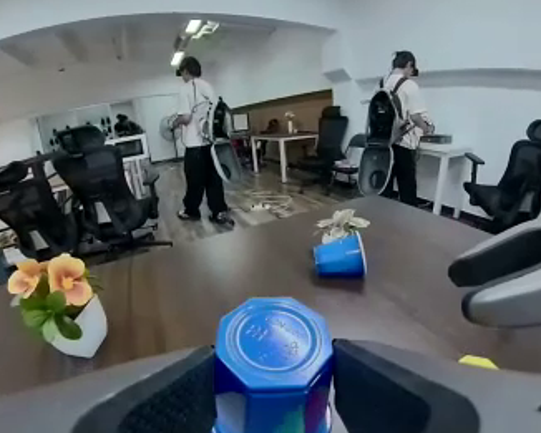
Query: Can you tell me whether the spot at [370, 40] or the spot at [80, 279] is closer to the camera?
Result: The closer one is the spot at [80, 279].
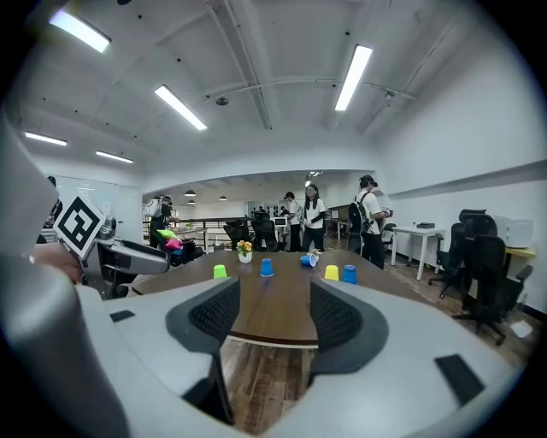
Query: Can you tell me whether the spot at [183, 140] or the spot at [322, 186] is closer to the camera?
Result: The closer one is the spot at [183, 140].
